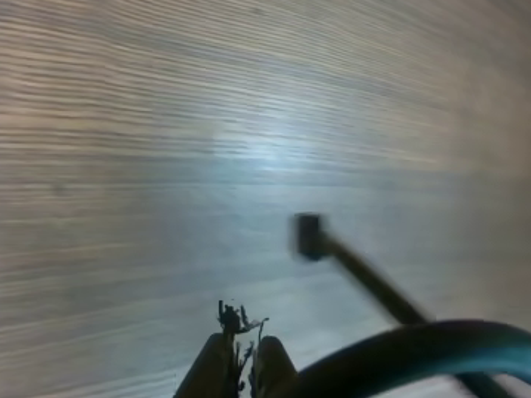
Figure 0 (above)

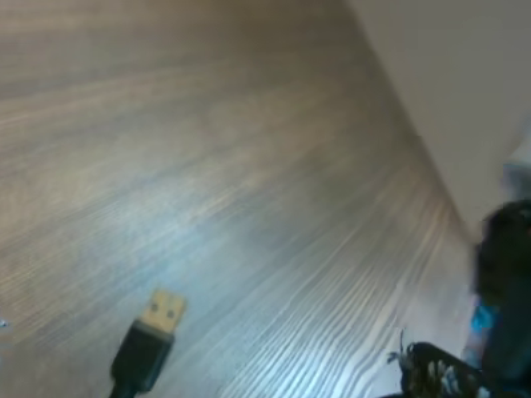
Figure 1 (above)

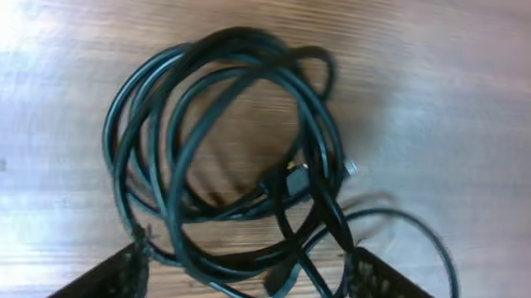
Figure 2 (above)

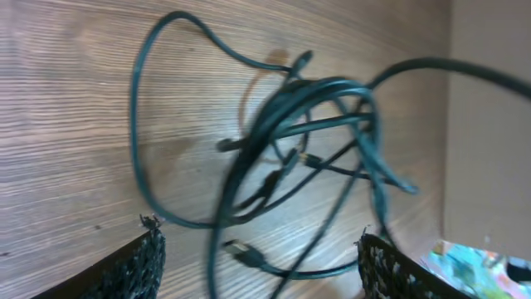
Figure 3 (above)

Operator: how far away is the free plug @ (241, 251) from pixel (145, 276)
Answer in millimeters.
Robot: About 239 millimeters, straight-line.
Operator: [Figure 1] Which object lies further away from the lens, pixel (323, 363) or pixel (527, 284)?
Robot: Pixel (323, 363) is farther.
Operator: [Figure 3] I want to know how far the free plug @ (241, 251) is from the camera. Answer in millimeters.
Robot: It's about 308 millimeters away.
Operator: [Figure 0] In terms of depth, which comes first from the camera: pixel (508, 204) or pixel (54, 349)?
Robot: Pixel (54, 349), by the look of it.
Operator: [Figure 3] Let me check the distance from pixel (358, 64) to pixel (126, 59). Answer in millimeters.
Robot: That's roughly 360 millimeters.
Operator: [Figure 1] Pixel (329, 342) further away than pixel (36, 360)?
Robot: yep
